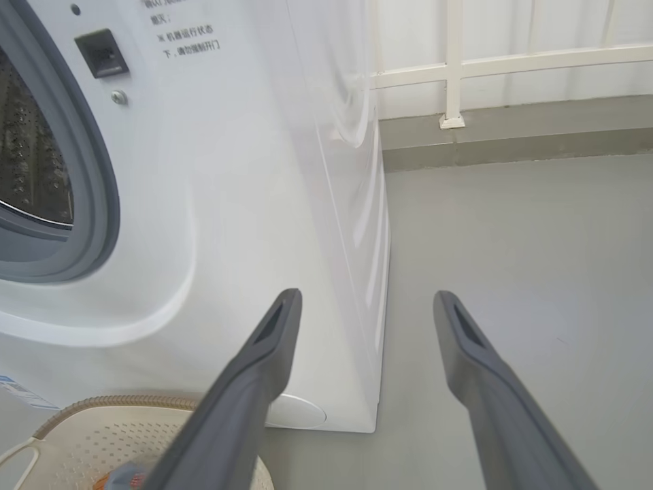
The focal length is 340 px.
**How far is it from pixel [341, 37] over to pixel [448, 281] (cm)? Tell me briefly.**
I get 44.4 cm.

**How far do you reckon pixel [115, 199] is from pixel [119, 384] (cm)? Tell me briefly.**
About 27.8 cm, straight-line.

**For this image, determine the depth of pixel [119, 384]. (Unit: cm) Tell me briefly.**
It's roughly 41.1 cm from the lens.

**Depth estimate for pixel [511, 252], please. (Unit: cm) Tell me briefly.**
I'd estimate 60.7 cm.

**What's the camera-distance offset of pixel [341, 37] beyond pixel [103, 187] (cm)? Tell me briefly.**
Depth difference is 4.1 cm.

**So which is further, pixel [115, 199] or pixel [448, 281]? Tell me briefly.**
Pixel [448, 281].

